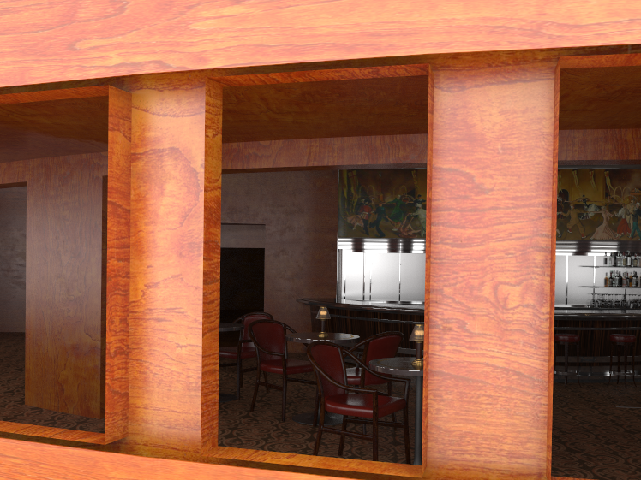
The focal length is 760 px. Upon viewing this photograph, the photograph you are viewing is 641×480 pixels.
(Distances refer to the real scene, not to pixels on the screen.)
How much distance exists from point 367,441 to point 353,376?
1.78ft

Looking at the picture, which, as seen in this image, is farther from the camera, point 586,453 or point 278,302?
point 278,302

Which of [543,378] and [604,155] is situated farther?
[604,155]

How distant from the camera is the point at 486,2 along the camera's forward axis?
8.43 feet

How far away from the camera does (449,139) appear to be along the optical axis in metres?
2.80

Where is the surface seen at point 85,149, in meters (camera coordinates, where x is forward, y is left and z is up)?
(6.19, 1.93, 0.74)

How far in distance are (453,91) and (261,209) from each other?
11.9 meters

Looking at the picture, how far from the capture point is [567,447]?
5.68 metres

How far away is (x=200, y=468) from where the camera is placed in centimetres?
279

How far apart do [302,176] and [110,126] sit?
1155 centimetres

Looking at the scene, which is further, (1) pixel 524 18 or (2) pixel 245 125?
(2) pixel 245 125

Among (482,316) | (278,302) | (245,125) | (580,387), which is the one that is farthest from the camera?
(278,302)

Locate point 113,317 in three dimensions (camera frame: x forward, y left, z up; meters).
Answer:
(3.04, 0.84, -0.32)

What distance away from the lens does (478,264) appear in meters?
2.76

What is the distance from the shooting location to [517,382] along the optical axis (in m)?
2.72

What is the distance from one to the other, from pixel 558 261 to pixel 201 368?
1274 cm

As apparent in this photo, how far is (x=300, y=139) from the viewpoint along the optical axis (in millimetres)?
5568

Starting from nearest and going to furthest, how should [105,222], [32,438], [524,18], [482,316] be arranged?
[524,18] < [482,316] < [32,438] < [105,222]

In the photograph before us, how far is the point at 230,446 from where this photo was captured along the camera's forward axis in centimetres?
547

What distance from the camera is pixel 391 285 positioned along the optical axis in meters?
14.8

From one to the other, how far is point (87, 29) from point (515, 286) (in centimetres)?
191

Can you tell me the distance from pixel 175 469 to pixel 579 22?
2.11 m

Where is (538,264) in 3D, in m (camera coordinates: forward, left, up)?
(2.71, -0.77, -0.09)
